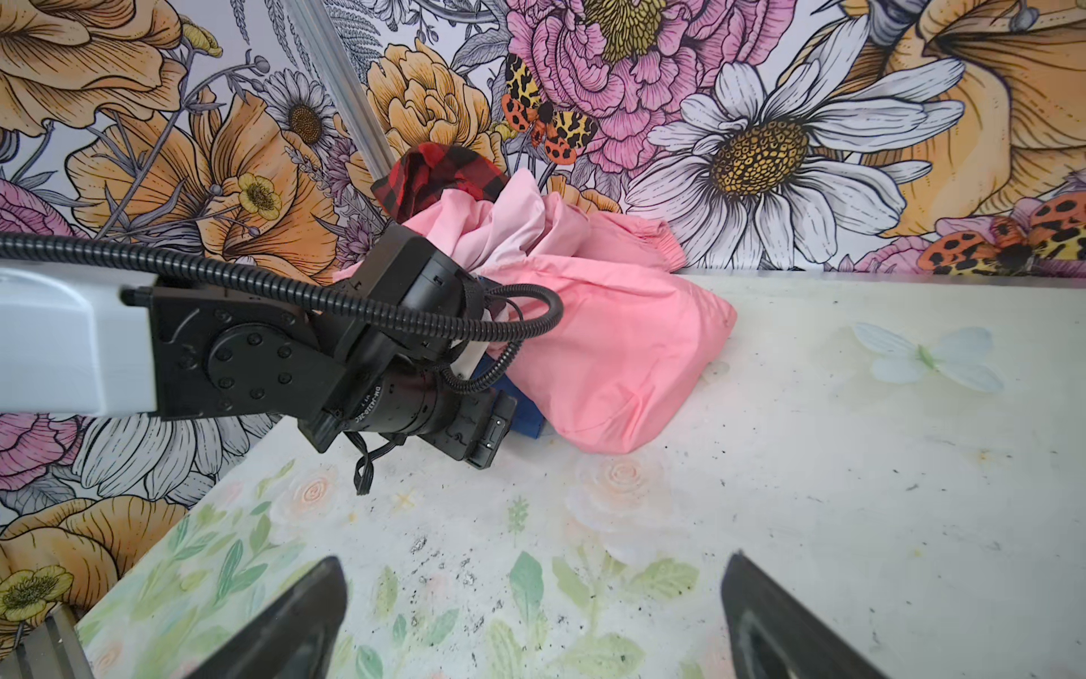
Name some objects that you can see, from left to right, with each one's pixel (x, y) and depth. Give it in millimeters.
- red plaid cloth: [419, 179], 522 mm
- pink cloth: [633, 339], 382 mm

